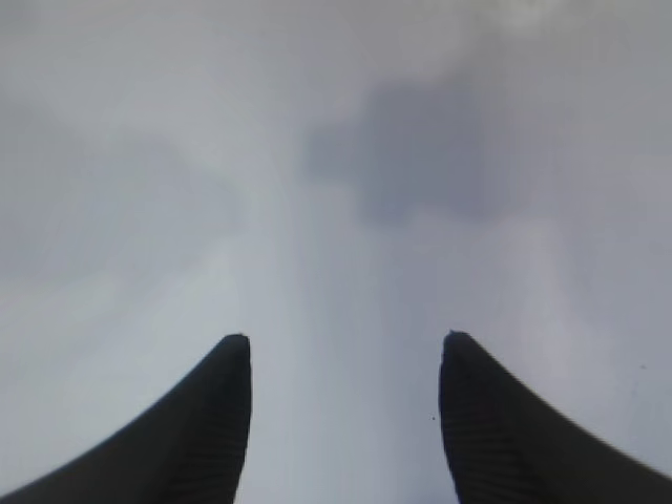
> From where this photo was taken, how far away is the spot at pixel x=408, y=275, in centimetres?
24.3 centimetres
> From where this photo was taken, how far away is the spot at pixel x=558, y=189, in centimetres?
24.5 centimetres
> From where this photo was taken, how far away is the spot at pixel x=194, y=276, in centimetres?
23.7 centimetres
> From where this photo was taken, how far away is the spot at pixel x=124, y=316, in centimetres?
23.6 centimetres
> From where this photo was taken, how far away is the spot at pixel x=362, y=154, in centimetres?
23.8 centimetres
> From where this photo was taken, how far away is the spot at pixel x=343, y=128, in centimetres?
23.7 centimetres
